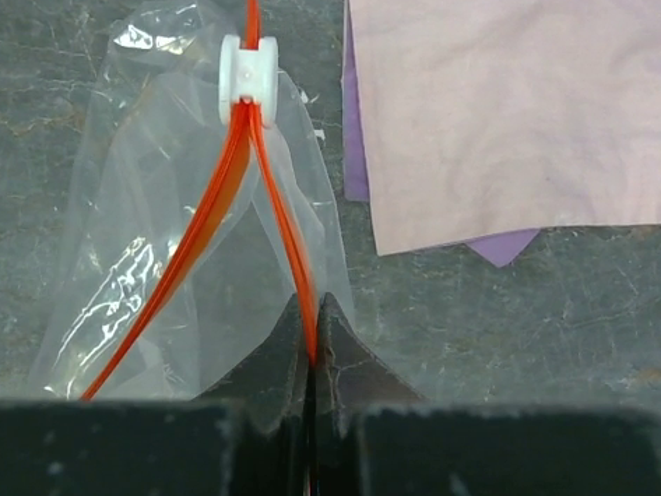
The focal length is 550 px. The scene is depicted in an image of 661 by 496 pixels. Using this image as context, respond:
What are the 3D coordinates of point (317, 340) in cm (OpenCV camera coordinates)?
(-0.3, 1.8, 11.0)

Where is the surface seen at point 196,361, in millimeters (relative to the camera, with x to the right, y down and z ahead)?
(-82, 69, 333)

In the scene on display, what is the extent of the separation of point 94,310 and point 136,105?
127 mm

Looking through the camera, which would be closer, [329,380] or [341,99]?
[329,380]

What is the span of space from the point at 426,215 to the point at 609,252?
13.1 centimetres

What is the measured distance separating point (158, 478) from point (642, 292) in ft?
1.33

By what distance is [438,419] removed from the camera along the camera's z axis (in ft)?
0.11

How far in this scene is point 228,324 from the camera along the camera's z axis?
33.5 cm

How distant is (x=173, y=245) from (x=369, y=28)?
182 mm

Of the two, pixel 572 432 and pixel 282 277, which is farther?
pixel 282 277

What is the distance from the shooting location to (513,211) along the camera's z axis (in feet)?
1.14

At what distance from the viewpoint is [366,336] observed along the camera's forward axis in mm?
347

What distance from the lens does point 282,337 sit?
0.11 metres

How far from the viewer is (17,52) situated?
0.32 meters

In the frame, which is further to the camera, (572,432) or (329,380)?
(329,380)

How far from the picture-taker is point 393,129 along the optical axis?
345 mm

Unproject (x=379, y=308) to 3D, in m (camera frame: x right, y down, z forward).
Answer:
(0.031, 0.038, 0.348)

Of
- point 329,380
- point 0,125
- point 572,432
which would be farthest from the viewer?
point 0,125

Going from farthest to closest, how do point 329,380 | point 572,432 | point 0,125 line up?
point 0,125, point 329,380, point 572,432

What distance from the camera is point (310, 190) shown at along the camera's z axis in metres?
0.34

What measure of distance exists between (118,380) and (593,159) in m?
0.33

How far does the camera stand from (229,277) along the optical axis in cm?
33.5

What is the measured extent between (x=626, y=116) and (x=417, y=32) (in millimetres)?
149
